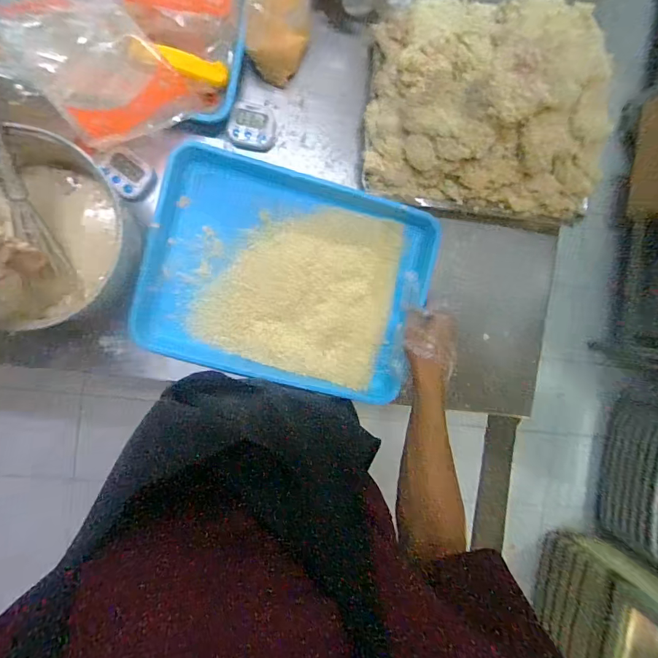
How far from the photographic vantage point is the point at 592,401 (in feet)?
5.097

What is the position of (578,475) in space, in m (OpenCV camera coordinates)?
(0.984, 0.578, 1.578)

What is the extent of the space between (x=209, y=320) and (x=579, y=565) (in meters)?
1.647

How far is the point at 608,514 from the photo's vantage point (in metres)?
1.442

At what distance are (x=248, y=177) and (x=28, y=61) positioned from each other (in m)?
0.284

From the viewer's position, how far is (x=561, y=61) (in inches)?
19.23

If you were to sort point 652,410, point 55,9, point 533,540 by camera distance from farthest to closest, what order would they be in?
point 533,540 → point 652,410 → point 55,9

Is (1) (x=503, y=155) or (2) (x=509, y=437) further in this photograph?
(2) (x=509, y=437)

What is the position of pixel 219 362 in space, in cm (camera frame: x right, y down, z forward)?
(-16.9, 5.2, 61.8)

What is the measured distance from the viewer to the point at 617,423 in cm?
149.0

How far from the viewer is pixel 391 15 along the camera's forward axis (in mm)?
576

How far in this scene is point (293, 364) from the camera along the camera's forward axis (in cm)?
63.0

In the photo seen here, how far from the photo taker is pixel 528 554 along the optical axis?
1.583 m

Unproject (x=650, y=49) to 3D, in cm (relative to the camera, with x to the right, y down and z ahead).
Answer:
(116.9, -101.6, 145.3)

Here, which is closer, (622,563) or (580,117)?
(580,117)

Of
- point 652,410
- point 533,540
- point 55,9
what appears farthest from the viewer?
point 533,540

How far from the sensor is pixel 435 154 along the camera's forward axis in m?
0.565

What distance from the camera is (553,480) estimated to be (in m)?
1.625

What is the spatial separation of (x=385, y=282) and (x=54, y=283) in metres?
0.474

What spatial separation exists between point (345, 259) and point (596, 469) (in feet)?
4.991

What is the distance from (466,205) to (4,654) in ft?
2.930

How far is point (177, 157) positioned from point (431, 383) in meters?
0.481

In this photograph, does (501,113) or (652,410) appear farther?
(652,410)
